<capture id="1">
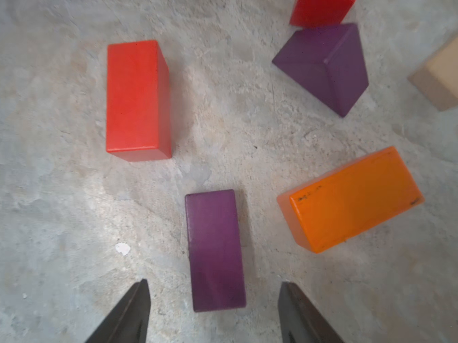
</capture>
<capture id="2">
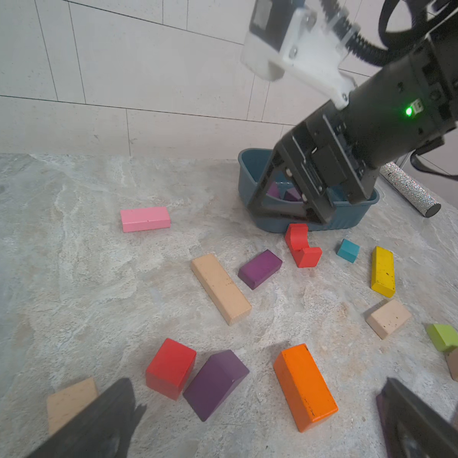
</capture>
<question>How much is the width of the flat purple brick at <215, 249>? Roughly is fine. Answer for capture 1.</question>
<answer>I'd put it at 0.03 meters.</answer>
